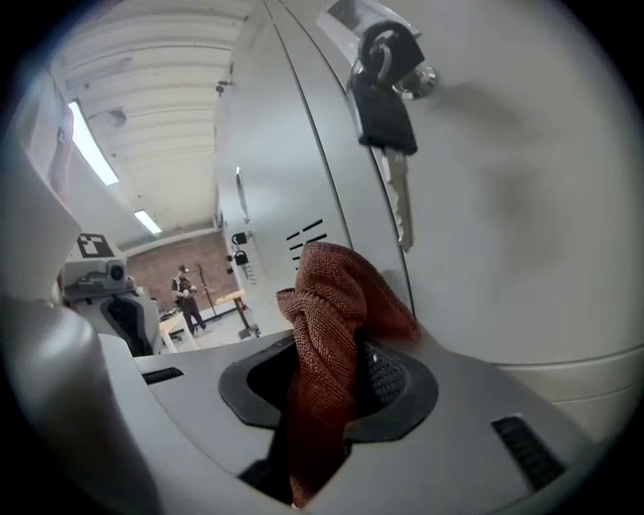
The rust-red cloth seen at (332, 303) and the spot at pixel (356, 296) are 20 mm apart.
The estimated depth of the spot at pixel (286, 239) from the camera is 159 mm.
The camera is separated from the rust-red cloth seen at (332, 303) by 84 mm.
From the viewpoint, the spot at pixel (356, 296) is farther than the spot at pixel (389, 353) by approximately 32 mm.
Of the spot at pixel (345, 386) and the spot at pixel (281, 159), the lower depth value goes to the spot at pixel (345, 386).
